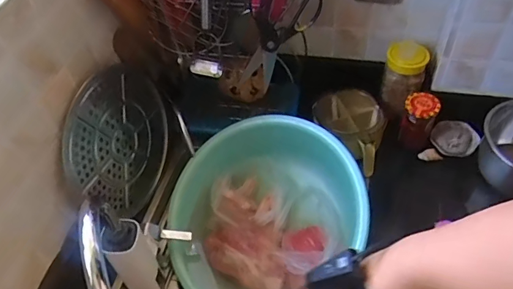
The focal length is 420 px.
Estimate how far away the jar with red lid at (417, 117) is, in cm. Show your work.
Edges: (428, 92), (406, 147)
Actual size ≈ 12.0 cm
Apparent size = √((428 - 406)² + (147 - 92)²) = 59 px
Depth = focal length × actual size / apparent size = 420 × 12.0 / 59 = 85.4 cm
